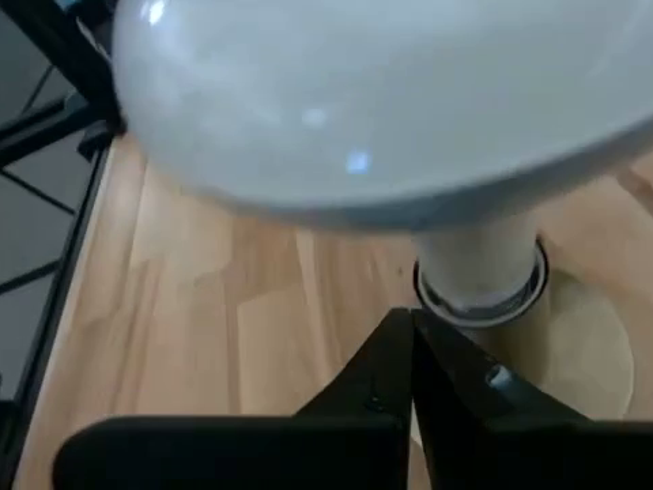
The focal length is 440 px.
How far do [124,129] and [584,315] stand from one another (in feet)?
1.554

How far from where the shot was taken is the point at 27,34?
456 millimetres

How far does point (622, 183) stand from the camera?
0.214 m

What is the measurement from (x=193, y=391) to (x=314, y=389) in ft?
0.236

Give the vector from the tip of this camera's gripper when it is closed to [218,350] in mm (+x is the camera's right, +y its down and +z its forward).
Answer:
(-81, 40, 147)

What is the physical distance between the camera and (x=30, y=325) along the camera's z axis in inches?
13.35

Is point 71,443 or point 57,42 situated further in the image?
point 57,42

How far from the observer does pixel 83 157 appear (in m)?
0.489

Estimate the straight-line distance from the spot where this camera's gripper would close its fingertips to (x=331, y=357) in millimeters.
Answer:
122

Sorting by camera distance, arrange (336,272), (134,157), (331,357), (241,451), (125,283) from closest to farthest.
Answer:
1. (241,451)
2. (331,357)
3. (336,272)
4. (125,283)
5. (134,157)

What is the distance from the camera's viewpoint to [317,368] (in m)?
0.222

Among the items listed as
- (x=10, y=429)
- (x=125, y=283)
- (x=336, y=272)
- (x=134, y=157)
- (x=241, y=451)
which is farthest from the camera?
(x=134, y=157)

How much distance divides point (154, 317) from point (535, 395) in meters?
0.270

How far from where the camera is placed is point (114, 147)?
473mm

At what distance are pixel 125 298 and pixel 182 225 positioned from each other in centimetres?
6.5

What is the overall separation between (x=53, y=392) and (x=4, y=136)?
41.1 cm

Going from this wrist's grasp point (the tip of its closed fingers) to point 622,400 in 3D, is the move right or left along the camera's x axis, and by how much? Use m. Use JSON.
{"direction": "right", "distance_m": 0.092}

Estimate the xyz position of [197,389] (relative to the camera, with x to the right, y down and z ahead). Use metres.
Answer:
(-0.068, 0.078, 0.243)

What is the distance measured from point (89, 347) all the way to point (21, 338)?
0.238ft

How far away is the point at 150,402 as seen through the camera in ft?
0.825

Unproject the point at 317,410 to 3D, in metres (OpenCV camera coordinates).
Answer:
(-0.001, 0.022, 0.060)

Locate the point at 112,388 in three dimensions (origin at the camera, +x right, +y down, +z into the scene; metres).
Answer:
(-0.124, 0.084, 0.269)

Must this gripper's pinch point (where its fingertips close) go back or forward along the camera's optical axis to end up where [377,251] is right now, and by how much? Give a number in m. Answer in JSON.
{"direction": "forward", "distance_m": 0.144}

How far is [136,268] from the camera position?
33.1cm

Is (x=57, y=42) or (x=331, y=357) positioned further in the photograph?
(x=57, y=42)

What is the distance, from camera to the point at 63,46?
46.7cm

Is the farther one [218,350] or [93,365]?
[93,365]
